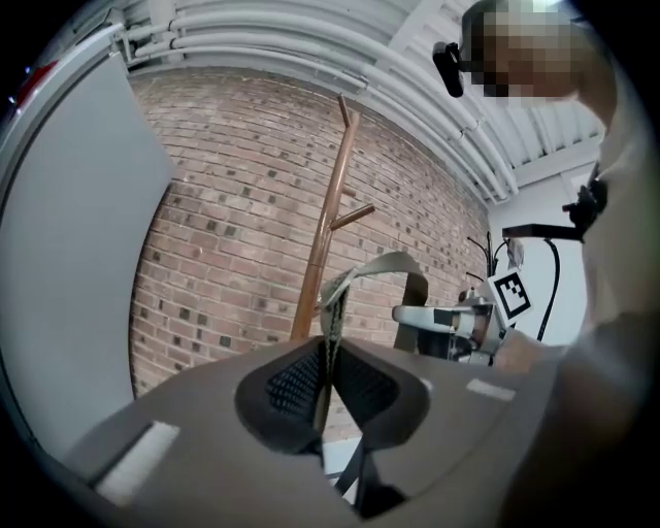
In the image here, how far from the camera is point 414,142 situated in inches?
38.90

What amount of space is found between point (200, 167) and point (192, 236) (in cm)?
31.5

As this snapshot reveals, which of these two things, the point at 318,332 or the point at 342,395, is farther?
the point at 318,332

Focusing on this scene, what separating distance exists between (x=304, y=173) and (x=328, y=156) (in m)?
0.180

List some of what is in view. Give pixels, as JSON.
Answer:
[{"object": "strap", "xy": [363, 272]}]

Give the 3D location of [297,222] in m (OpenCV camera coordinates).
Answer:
(-0.128, -0.167, 0.616)

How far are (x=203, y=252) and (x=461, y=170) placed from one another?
7.199 ft

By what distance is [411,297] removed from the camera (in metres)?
0.203

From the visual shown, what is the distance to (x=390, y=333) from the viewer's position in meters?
0.716

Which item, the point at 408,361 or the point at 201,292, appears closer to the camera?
the point at 408,361

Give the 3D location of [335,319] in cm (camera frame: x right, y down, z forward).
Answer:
(0.4, 3.6, 9.7)

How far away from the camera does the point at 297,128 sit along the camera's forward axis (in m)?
0.657

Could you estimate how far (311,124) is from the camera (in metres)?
0.688

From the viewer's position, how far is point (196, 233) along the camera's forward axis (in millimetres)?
481

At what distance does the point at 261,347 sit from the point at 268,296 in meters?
0.199

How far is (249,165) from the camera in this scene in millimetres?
566

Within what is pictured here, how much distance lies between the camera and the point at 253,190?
1.857ft

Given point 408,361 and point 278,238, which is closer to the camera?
point 408,361
